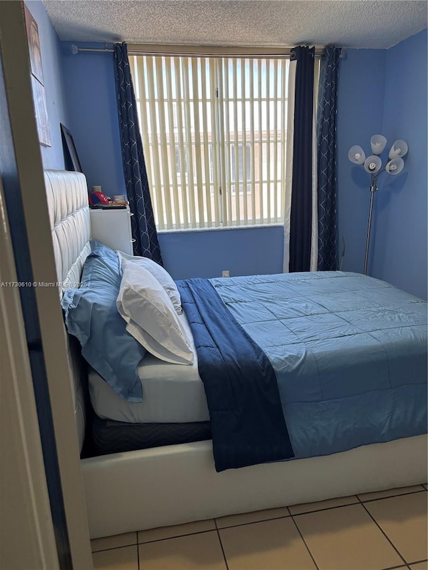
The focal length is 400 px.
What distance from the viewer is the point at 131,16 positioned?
303 centimetres

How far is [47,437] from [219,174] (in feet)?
11.6

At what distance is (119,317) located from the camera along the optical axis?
5.27 feet

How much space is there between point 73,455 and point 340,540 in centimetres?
126

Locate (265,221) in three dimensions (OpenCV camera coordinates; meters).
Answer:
(0.54, -0.67, 4.27)

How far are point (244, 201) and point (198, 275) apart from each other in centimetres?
90

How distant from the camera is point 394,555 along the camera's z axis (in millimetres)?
1501

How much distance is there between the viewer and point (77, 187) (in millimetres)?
2486

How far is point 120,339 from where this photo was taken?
1.57 m

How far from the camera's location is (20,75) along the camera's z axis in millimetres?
659

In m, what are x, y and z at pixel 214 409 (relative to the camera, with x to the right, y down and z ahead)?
(0.00, 0.48, 1.55)

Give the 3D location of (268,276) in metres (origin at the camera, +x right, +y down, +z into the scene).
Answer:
(0.42, -0.07, 3.13)

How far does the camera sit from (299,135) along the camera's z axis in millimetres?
3967

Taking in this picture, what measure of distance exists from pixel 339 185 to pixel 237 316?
263 centimetres

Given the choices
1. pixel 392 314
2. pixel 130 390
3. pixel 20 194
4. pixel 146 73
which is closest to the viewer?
pixel 20 194

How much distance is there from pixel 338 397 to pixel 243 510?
24.2 inches

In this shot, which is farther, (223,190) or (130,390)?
(223,190)

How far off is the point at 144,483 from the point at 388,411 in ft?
3.39

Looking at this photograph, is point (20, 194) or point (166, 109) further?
point (166, 109)

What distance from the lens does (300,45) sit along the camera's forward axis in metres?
3.78

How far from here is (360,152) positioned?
12.6 ft

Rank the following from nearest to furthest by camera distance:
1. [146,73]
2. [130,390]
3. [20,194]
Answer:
1. [20,194]
2. [130,390]
3. [146,73]

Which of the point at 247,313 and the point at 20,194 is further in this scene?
the point at 247,313
